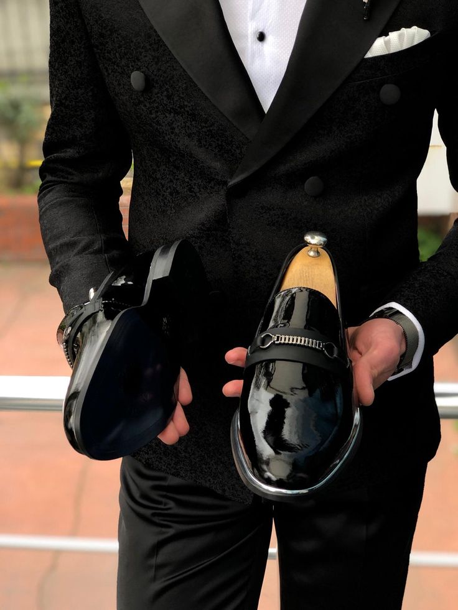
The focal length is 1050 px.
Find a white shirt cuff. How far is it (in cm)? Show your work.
Location: (420, 338)
Opposite edges: (398, 303), (413, 370)
Size in pixels = √((413 − 398)² + (370 − 303)²) = 69 px
True size ≈ 8.0 cm
Distance from the camera = focal length × true size ÷ size in pixels = 1050 × 8.0 ÷ 69 = 121.7 cm
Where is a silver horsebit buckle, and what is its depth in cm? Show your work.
Location: (299, 342)
Opposite edges: (259, 337), (337, 349)
Size in pixels = √((337 − 259)² + (349 − 337)²) = 79 px
True size ≈ 7.9 cm
Distance from the camera = focal length × true size ÷ size in pixels = 1050 × 7.9 ÷ 79 = 105.0 cm
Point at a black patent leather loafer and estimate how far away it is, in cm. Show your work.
Location: (298, 385)
Opposite edges: (287, 500), (311, 232)
Size in pixels = √((311 − 287)² + (500 − 232)²) = 269 px
True size ≈ 26.5 cm
Distance from the camera = focal length × true size ÷ size in pixels = 1050 × 26.5 ÷ 269 = 103.4 cm
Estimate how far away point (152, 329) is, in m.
1.07
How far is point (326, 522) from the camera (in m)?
1.32
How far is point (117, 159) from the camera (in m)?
1.36
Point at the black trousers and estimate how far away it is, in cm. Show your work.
Location: (237, 541)
Opposite edges: (120, 546), (409, 546)
Size in pixels = 409 − 120 = 289 px
True size ≈ 37.5 cm
Distance from the camera = focal length × true size ÷ size in pixels = 1050 × 37.5 ÷ 289 = 136.2 cm
